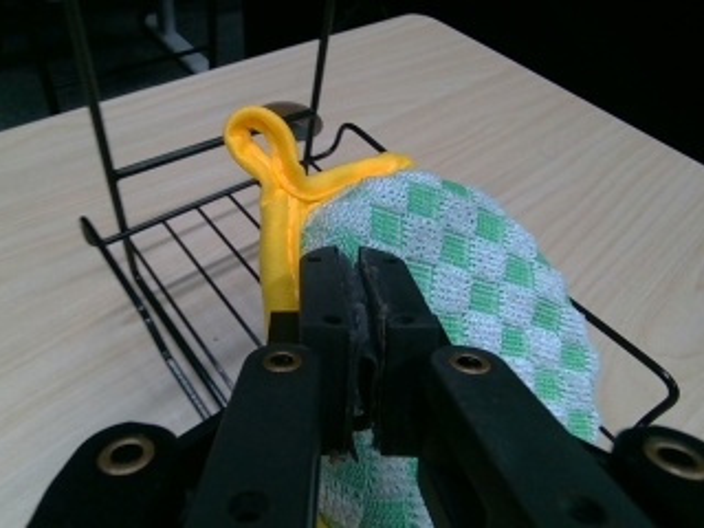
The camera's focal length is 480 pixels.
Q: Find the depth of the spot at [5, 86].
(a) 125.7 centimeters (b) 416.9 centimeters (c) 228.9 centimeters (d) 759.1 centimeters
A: (a) 125.7 centimeters
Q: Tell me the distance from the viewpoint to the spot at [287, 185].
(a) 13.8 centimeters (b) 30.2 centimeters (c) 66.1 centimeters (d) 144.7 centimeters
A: (a) 13.8 centimeters
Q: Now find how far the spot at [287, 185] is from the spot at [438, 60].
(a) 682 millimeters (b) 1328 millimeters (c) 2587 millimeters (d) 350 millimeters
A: (d) 350 millimeters
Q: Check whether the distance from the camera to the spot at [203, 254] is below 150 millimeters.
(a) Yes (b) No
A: (b) No
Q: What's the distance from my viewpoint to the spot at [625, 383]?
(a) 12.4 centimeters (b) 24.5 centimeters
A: (b) 24.5 centimeters
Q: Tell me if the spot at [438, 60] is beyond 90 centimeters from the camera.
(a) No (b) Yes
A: (a) No
